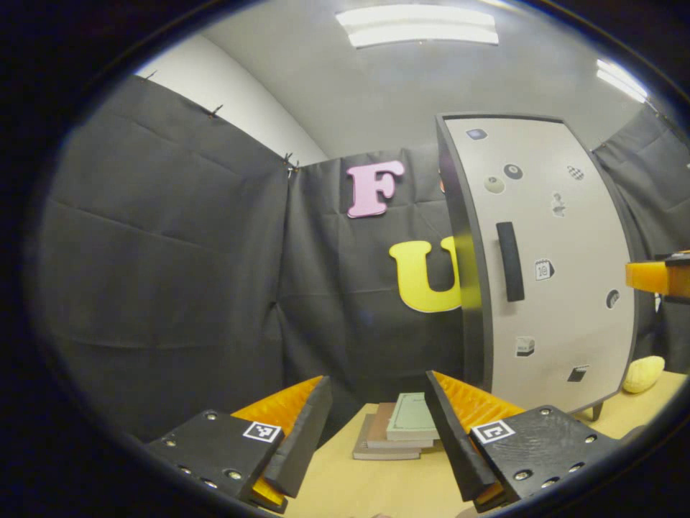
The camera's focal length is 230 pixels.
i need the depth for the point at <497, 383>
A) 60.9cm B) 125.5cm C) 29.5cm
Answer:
C
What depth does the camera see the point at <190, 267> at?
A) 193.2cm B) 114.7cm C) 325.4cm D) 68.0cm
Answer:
D
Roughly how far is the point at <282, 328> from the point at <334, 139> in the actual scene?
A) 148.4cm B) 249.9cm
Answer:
B
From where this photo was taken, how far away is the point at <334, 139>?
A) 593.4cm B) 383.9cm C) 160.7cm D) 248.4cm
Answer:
D
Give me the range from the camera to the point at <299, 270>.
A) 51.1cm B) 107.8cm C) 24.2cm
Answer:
B
